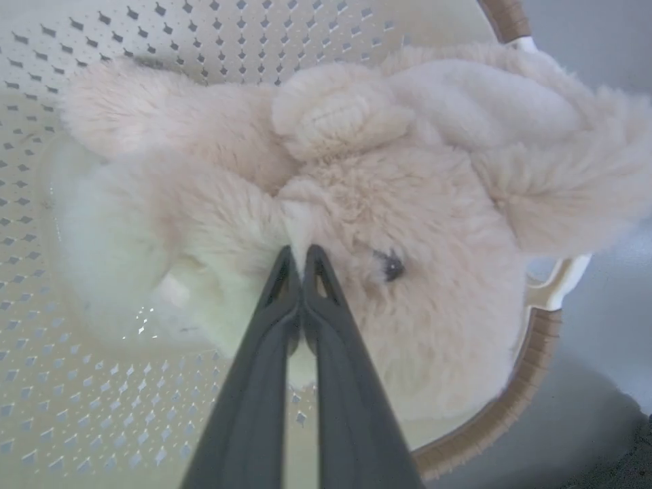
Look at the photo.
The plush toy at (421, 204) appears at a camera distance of 11.4 cm.
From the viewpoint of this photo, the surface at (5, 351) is 17.3 cm away.
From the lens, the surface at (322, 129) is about 12.5 cm away.
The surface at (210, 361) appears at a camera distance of 25.3 cm.
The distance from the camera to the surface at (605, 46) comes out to 33.3 cm.
